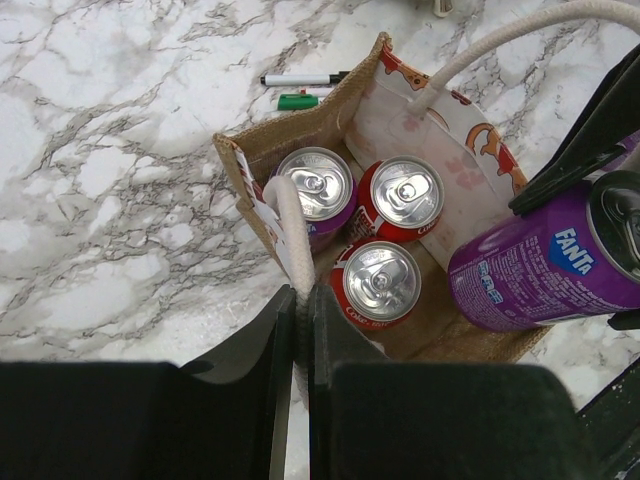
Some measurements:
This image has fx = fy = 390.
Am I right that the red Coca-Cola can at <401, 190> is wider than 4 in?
nope
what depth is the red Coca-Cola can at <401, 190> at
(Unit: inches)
10.9 in
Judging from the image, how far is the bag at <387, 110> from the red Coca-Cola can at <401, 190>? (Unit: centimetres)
6.9 cm
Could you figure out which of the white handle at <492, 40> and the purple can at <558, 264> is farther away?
the white handle
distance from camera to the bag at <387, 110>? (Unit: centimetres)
29.9 cm
